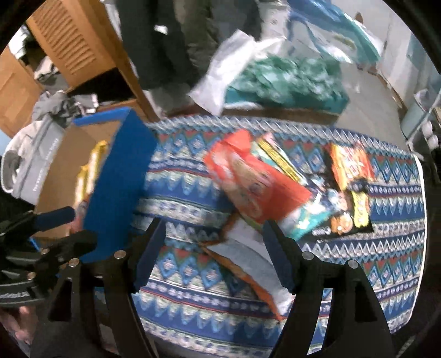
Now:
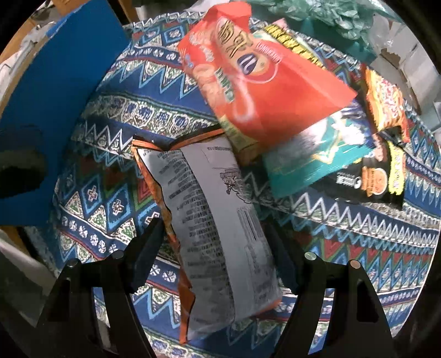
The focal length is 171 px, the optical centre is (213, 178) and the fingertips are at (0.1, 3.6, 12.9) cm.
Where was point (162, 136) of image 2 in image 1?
[211, 227]
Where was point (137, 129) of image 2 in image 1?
[193, 224]
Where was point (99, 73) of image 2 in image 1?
[143, 175]
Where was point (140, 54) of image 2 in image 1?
[177, 165]
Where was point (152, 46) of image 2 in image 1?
[185, 158]
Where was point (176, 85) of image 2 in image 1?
[209, 190]
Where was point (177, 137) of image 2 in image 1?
[220, 227]
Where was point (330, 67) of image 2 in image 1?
[307, 147]
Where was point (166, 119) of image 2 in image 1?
[210, 216]
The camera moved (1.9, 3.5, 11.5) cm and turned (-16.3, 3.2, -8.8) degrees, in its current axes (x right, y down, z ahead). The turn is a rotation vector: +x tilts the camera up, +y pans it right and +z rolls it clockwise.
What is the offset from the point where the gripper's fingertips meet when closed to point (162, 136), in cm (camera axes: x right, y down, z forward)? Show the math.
Match in image 1: (211, 227)
Lens distortion: too large to triangulate
Depth by eye ≈ 14.3 cm
Right of the camera ≈ -4.5 cm
Down from the camera ≈ -3.7 cm
From the fingertips = (right, down, depth) - fingertips = (-4.5, -3.7, 14.3) - (0.1, 3.6, 12.9) = (-4.6, -7.3, 1.4) cm
Between the fingers? no
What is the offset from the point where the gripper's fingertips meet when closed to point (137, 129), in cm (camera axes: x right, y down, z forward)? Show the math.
Match in image 1: (193, 224)
Lens distortion: too large to triangulate
Depth by eye ≈ 14.1 cm
Right of the camera ≈ -6.9 cm
Down from the camera ≈ -4.5 cm
From the fingertips = (right, down, depth) - fingertips = (-6.9, -4.5, 14.1) - (0.1, 3.6, 12.9) = (-7.0, -8.1, 1.2) cm
Between the fingers? no
